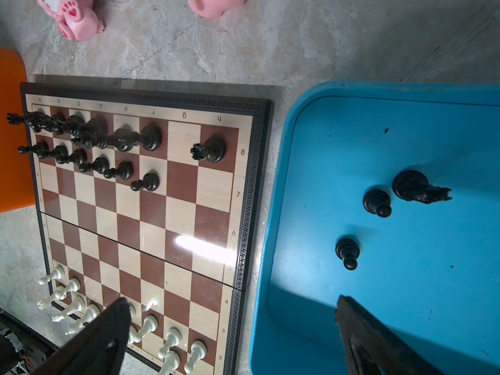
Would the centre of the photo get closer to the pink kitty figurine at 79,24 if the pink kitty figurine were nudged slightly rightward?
yes

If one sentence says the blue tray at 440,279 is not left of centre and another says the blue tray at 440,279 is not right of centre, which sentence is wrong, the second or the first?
the second

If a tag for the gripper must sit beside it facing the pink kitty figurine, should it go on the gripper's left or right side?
left

